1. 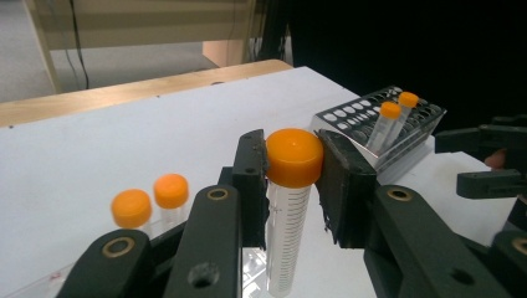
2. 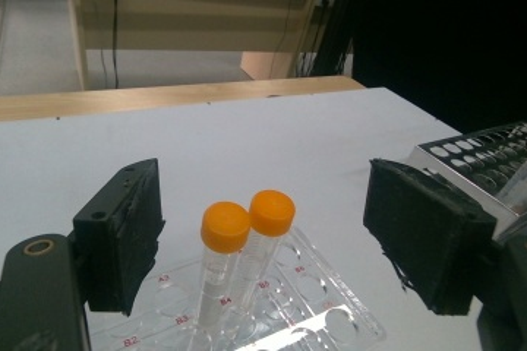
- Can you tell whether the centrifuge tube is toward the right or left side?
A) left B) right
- B
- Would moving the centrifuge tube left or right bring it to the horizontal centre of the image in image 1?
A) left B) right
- B
